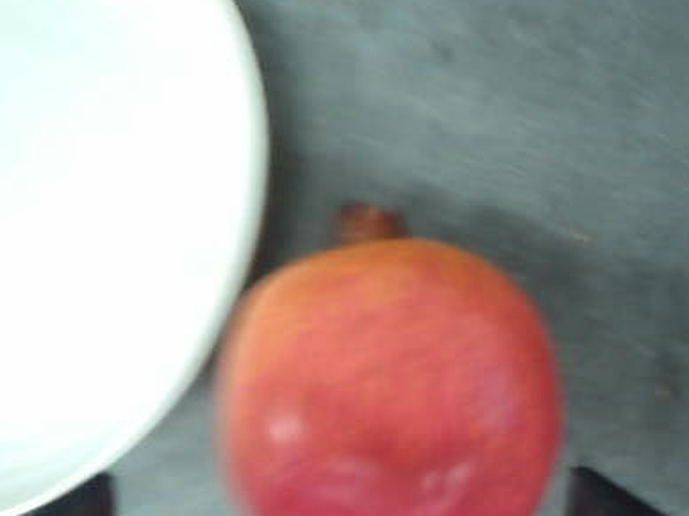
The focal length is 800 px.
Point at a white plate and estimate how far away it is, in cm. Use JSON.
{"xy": [15, 131], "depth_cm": 26.3}
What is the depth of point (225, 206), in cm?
22.8
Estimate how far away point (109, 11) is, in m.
0.26
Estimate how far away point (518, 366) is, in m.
0.16
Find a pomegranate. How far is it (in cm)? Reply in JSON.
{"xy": [388, 393], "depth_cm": 15.3}
